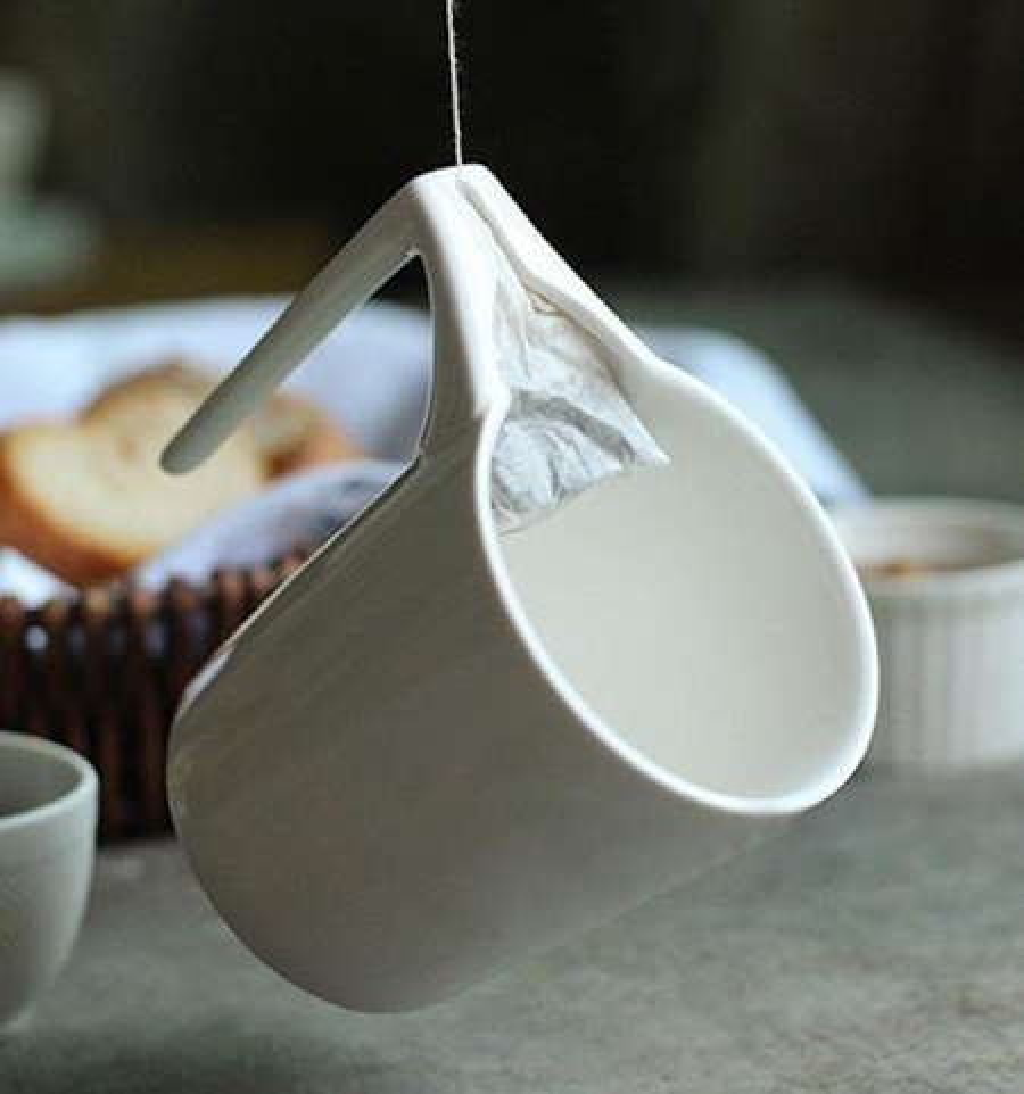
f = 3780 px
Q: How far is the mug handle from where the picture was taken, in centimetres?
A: About 64.7 centimeters.
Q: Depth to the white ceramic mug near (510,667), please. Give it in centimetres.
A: About 58.5 centimeters.
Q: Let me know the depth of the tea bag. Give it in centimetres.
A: About 62.6 centimeters.
